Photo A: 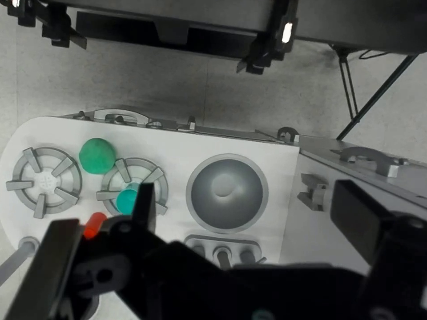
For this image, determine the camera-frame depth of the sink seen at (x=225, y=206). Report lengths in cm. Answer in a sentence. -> The z-distance from the camera to the sink seen at (x=225, y=206) is 67.1 cm.
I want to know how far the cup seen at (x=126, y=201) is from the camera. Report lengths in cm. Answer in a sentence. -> The estimated depth of the cup seen at (x=126, y=201) from the camera is 57.0 cm.
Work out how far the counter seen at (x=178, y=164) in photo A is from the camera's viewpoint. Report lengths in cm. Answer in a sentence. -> The range from the camera to the counter seen at (x=178, y=164) in photo A is 63.8 cm.
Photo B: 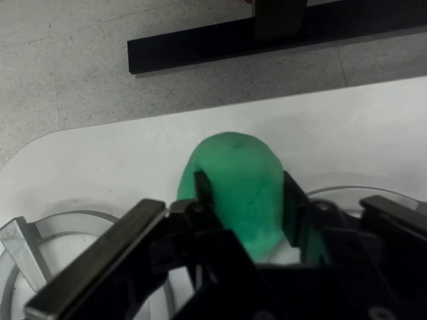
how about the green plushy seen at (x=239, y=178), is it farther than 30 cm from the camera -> No.
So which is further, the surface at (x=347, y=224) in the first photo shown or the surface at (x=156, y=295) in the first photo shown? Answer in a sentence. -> Between the surface at (x=347, y=224) in the first photo shown and the surface at (x=156, y=295) in the first photo shown, the greater distance from the camera belongs to the surface at (x=347, y=224) in the first photo shown.
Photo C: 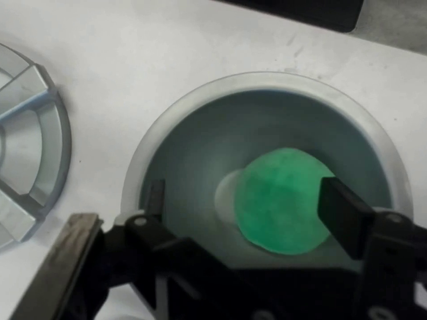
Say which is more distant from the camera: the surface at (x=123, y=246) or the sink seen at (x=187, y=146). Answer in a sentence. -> Between the sink seen at (x=187, y=146) and the surface at (x=123, y=246), the one that lies farther from the camera is the sink seen at (x=187, y=146).
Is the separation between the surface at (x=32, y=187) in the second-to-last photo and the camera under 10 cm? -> No.
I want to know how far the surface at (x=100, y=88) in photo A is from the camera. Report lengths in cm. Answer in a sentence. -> Relative to the camera, the surface at (x=100, y=88) in photo A sits at a depth of 100.2 cm.
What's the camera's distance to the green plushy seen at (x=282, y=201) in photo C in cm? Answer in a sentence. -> The green plushy seen at (x=282, y=201) in photo C is at a depth of 18.8 cm.
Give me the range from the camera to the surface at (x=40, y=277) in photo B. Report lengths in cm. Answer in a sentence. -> The camera is separated from the surface at (x=40, y=277) in photo B by 21.3 cm.
